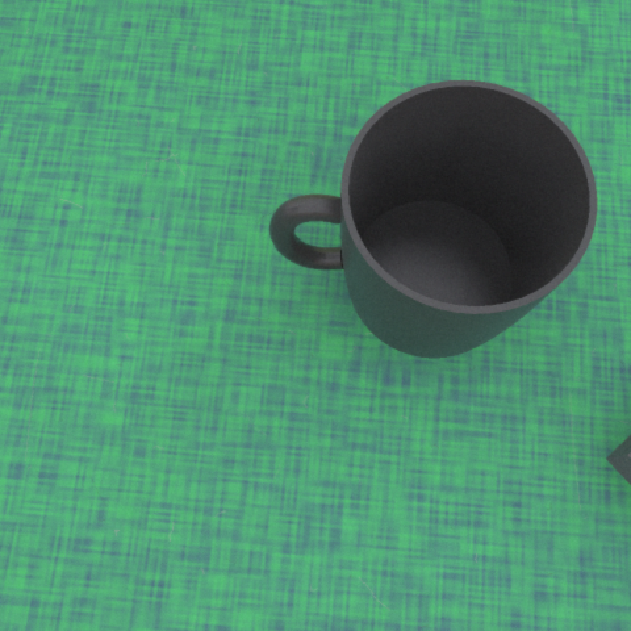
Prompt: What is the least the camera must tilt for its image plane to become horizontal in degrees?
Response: ~16°

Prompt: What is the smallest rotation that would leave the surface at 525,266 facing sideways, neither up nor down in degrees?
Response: ~5°

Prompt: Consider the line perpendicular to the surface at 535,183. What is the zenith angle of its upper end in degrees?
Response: ~88°

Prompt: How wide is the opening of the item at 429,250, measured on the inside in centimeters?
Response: ~8 cm

